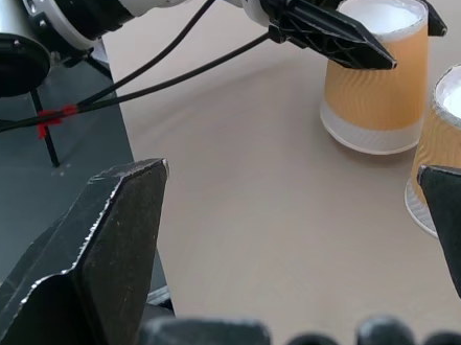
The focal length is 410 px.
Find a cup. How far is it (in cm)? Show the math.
Location: (371, 110)
Edges: (328, 65), (425, 80)
Apparent span = √((425 - 328)² + (80 - 65)²) = 98 px
True span ≈ 6.1 cm
Depth = focal length × true span / apparent span = 410 × 6.1 / 98 = 25.5 cm
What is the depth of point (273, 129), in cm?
33.4
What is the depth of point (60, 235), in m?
0.062
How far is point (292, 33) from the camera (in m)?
0.266
